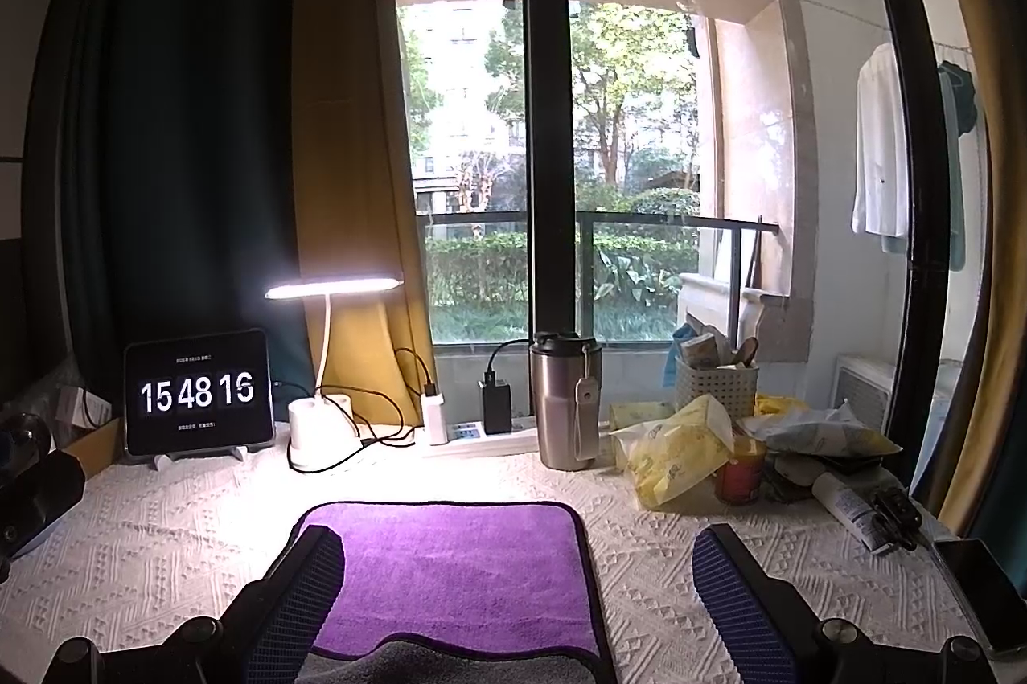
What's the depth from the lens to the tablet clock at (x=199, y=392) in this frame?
It's 64.3 centimetres away.
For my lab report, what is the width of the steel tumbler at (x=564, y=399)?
My estimate is 8.3 centimetres.
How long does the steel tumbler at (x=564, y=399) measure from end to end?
I'd say 17.3 centimetres.
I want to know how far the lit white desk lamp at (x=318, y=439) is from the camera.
I'd say 65.5 centimetres.
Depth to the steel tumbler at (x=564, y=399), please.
Maybe 59.4 centimetres.
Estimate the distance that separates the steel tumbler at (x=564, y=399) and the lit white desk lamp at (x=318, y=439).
It comes to 34.5 centimetres.
